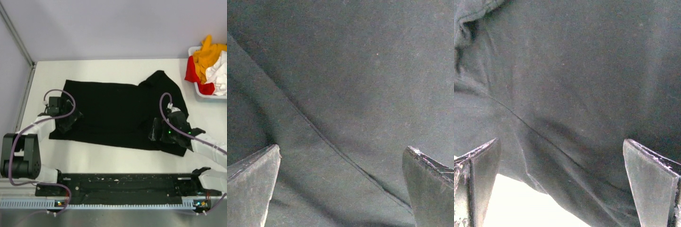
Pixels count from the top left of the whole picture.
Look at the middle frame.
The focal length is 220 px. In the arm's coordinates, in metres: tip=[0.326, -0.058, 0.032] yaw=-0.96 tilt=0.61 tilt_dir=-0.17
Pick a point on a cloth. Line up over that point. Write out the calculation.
Cloth: pixel (373, 77)
Going straight down, the gripper lands at: (326, 139)
Offset right in the image ≈ 0.038 m
Offset up in the image ≈ 0.042 m
Image right, in the arm's axes = (cos(yaw), sin(yaw)) = (cos(-0.96), sin(-0.96)) = (0.574, -0.819)
Image up, in the arm's axes = (-sin(yaw), cos(yaw)) = (0.819, 0.574)
Move = offset right × image right + offset up × image up = 0.038 × (0.574, -0.819) + 0.042 × (0.819, 0.574) = (0.056, -0.007) m
Target = tip + move = (0.326, -0.058) + (0.056, -0.007) = (0.382, -0.065) m
Distance to move = √(0.056² + (-0.007)²) = 0.056 m
Already lined up (within 0.02 m)? 0.056 ≥ 0.02, so no
